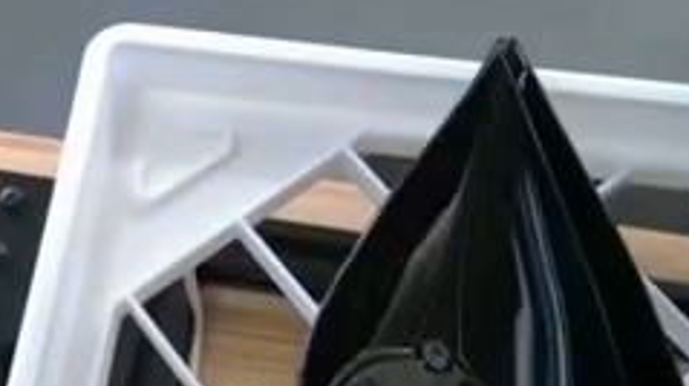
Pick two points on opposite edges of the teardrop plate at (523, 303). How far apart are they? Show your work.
True span ≈ 4.7 cm
Edge pixels: (336, 281), (654, 316)
Span in the image = sqrt((654 - 336)^2 + (316 - 281)^2) = 320 px
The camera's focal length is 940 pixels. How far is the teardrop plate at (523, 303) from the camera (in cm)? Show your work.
Distance = focal length * true span / span in the image = 940 * 4.7 / 320 = 13.8 cm
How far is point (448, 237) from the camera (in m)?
0.14
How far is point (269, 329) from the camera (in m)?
0.32
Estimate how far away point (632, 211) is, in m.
0.32
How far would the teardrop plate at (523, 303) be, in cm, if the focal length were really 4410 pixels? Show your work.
Distance = focal length * true span / span in the image = 4410 * 4.7 / 320 = 64.8 cm
